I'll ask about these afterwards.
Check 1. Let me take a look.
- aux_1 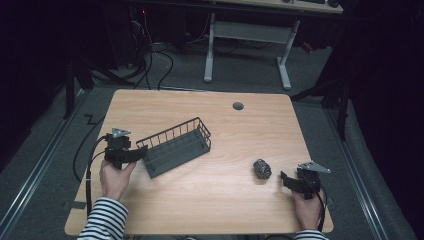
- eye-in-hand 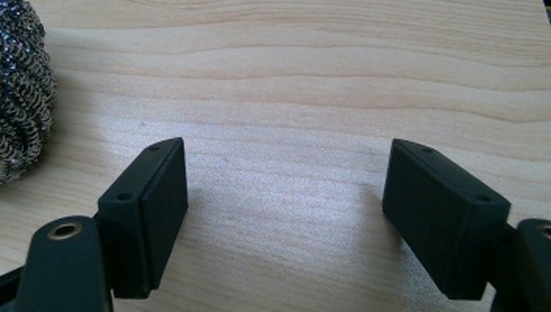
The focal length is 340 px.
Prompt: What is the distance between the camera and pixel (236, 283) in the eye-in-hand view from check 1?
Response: 9.7 centimeters.

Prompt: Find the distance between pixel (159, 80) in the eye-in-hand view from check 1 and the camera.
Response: 12.9 centimeters.

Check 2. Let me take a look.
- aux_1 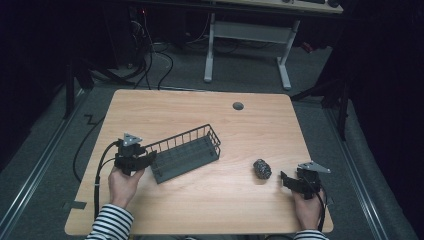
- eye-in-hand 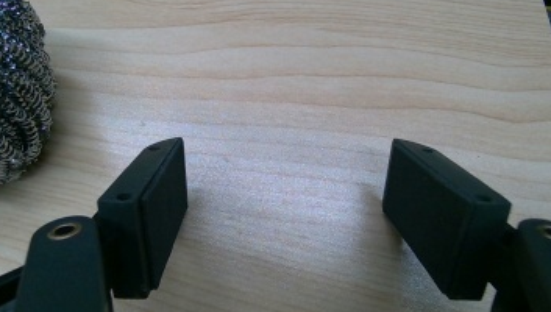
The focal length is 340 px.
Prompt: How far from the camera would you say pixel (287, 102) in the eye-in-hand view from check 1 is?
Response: 12.7 centimeters.

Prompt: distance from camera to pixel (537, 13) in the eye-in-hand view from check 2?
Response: 15.8 centimeters.

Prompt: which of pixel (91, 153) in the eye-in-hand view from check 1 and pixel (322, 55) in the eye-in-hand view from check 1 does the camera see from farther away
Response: Pixel (322, 55) in the eye-in-hand view from check 1.

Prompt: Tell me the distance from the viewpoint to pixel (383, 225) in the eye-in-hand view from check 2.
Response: 10.7 centimeters.

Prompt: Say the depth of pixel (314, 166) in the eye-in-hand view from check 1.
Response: 11.6 centimeters.

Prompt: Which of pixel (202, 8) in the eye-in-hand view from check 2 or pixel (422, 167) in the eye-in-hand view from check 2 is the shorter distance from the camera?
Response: Pixel (422, 167) in the eye-in-hand view from check 2.

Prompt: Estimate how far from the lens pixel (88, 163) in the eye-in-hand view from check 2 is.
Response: 11.1 centimeters.

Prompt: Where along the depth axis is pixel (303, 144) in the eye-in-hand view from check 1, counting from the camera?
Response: 11.9 centimeters.

